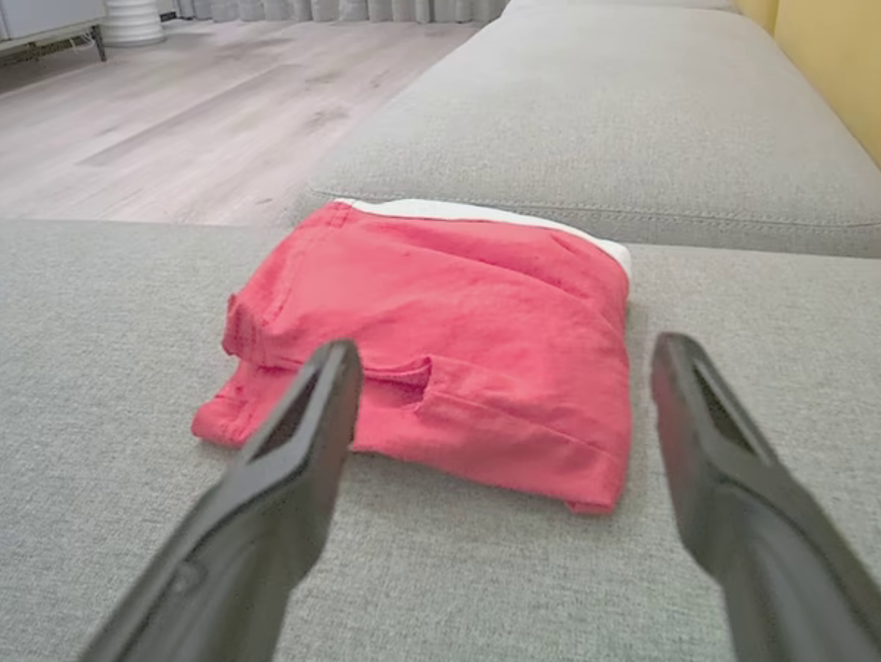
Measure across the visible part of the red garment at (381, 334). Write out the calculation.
Physical span ~ 14.7 cm
Edge pixels: (229, 305), (627, 382)
Span in the image = sqrt((627 - 229)**2 + (382 - 305)**2) = 405 px
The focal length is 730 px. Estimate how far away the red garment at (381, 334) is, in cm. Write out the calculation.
Depth = focal length * physical span / span in the image = 730 * 14.7 / 405 = 26.5 cm
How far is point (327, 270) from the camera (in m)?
0.291
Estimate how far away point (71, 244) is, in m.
0.450
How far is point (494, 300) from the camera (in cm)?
27.0
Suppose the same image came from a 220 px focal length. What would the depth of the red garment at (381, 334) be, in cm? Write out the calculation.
Depth = focal length * physical span / span in the image = 220 * 14.7 / 405 = 8.0 cm
